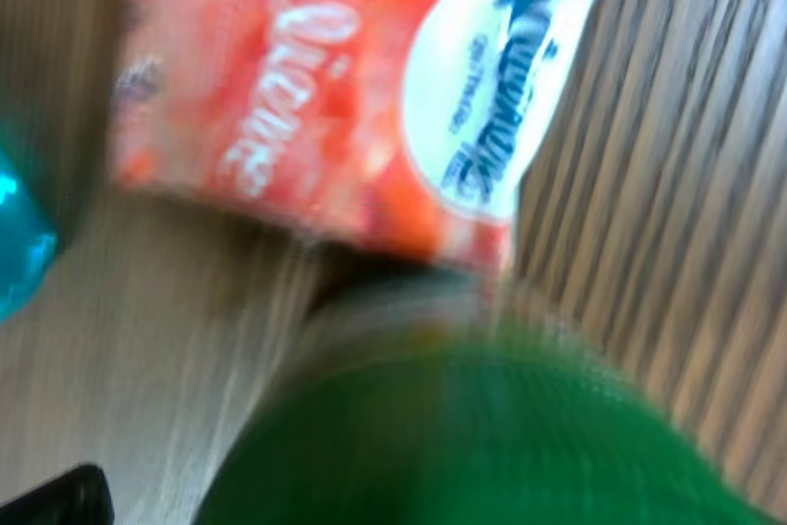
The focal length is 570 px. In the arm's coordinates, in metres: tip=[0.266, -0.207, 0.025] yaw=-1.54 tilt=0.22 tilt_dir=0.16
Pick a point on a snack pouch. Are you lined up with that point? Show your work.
Snack pouch: pixel (336, 99)
Where the gripper would land: (386, 407)
Error right in the picture ≈ -0.008 m
Error up in the picture ≈ 0.064 m
Picture right, in the arm's axes = (cos(yaw), sin(yaw)) = (cos(-1.54), sin(-1.54)) = (0.031, -1.000)
Picture up, in the arm's axes = (-sin(yaw), cos(yaw)) = (1.000, 0.031)
Move = error right × picture right + error up × picture up = -0.008 × (0.031, -1.000) + 0.064 × (1.000, 0.031) = (0.064, 0.010) m
Goal = tip + move = (0.266, -0.207) + (0.064, 0.010) = (0.330, -0.197) m
Distance to move = √(0.064² + 0.010²) = 0.065 m
Lined up (within 0.02 m)? 0.065 ≥ 0.02, so no
